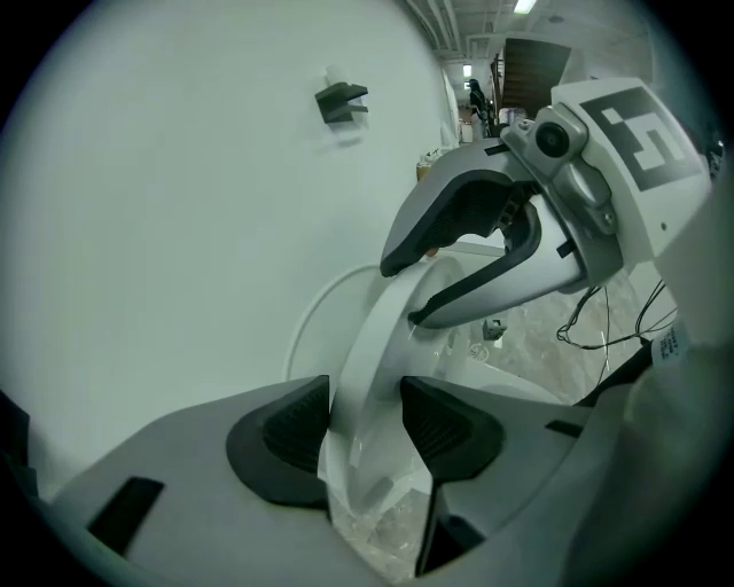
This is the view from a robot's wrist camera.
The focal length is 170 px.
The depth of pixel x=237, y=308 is 31.3 centimeters.
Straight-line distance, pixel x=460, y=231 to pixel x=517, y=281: 7.5 centimeters.
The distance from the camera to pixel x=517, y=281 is 6.1 centimeters.
